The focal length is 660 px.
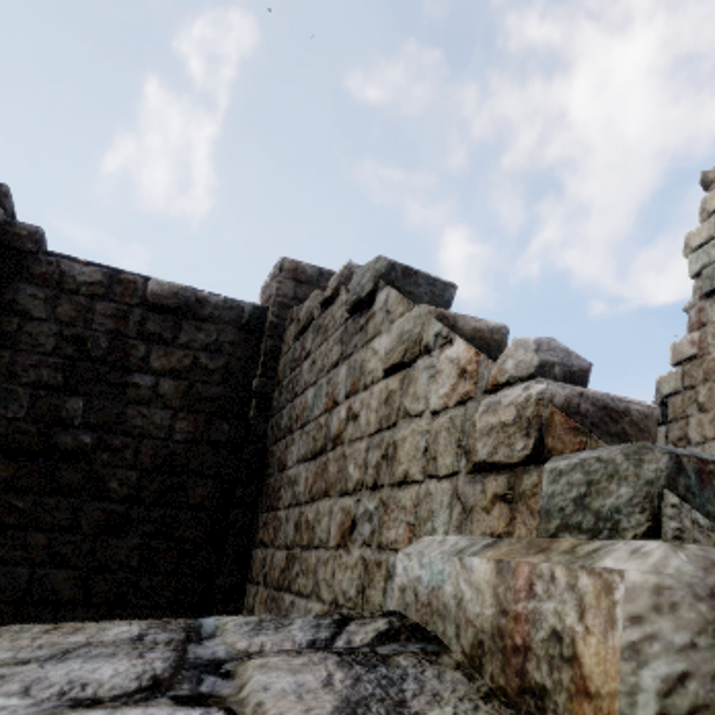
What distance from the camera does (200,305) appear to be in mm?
10500

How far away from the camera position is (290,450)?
8.11 meters

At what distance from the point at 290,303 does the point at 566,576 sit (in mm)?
9947

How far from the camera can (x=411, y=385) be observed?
195 inches

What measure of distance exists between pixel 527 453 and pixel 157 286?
8.11m

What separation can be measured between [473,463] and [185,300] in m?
7.49

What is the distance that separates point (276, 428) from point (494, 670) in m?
8.45

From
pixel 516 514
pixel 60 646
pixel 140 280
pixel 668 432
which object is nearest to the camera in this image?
pixel 60 646

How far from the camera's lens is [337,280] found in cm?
768

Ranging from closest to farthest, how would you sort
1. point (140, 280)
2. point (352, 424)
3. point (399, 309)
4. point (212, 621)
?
point (212, 621), point (399, 309), point (352, 424), point (140, 280)

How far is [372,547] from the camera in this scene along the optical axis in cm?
486

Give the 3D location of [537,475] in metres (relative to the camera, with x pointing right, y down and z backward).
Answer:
(0.91, 0.60, -3.18)

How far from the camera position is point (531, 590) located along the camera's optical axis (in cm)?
95

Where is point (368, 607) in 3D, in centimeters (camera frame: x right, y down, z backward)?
(9, 185, -465)

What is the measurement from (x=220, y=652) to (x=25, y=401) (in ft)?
30.6

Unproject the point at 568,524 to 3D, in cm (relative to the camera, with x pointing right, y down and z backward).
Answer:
(92, 73, -272)

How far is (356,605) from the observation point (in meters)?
4.88

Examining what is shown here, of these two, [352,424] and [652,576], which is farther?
[352,424]

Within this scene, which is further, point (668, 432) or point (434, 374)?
point (668, 432)

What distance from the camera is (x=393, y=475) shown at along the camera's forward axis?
4850mm

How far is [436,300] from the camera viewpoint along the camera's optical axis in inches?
256

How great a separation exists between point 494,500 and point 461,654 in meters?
2.48

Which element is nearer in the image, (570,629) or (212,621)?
(570,629)
